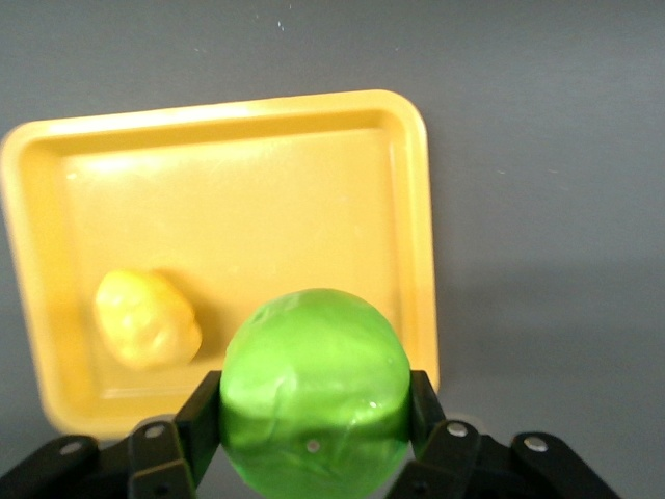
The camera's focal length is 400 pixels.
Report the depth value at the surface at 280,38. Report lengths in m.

0.316 m

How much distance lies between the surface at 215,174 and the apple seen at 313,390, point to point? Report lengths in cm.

24.7 cm

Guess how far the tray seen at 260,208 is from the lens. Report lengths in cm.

32.9 cm

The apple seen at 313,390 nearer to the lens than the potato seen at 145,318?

yep

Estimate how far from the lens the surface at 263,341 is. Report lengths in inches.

5.1 in

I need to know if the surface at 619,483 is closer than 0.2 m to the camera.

nope

